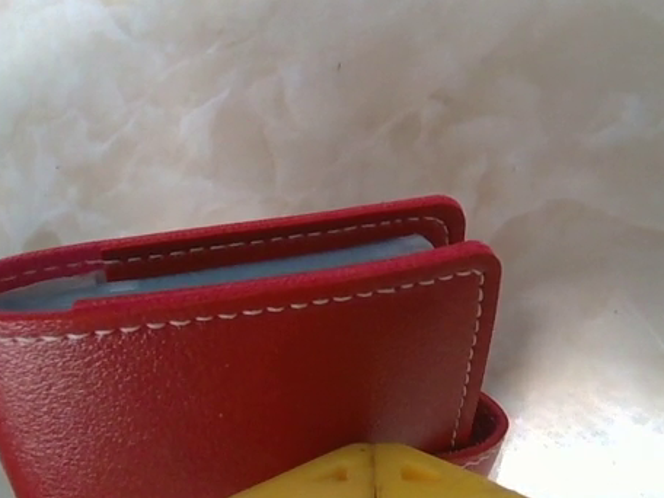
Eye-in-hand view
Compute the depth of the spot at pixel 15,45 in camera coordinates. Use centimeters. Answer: 20.1
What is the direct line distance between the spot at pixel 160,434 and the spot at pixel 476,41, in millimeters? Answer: 97
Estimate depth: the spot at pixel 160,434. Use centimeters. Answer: 8.2
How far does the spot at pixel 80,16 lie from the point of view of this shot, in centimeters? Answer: 18.2
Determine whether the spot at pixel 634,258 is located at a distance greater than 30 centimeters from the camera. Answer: no
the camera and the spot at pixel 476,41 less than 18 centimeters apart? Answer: yes
